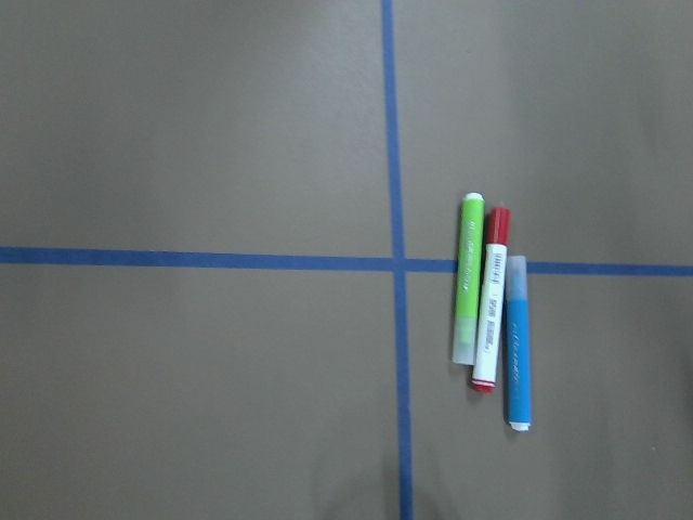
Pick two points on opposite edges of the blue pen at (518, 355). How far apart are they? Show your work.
Physical size: about 13.2 cm
Edges: (517, 256), (520, 430)
Apparent size = sqrt((520 - 517)^2 + (430 - 256)^2) = 174 px
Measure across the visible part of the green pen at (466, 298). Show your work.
Physical size: about 13.0 cm
Edges: (463, 363), (473, 193)
Apparent size = sqrt((473 - 463)^2 + (363 - 193)^2) = 170 px
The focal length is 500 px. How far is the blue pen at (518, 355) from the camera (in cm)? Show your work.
Distance from the camera = focal length * physical size / apparent size = 500 * 13.2 / 174 = 37.9 cm
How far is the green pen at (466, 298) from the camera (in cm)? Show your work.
Distance from the camera = focal length * physical size / apparent size = 500 * 13.0 / 170 = 38.2 cm
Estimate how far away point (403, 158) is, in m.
0.391
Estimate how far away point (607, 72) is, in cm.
47.6
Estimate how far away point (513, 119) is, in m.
0.431
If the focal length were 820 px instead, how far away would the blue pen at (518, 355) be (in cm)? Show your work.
Distance from the camera = focal length * physical size / apparent size = 820 * 13.2 / 174 = 62.2 cm
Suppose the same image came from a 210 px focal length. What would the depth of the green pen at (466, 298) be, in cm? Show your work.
Distance from the camera = focal length * physical size / apparent size = 210 * 13.0 / 170 = 16.1 cm
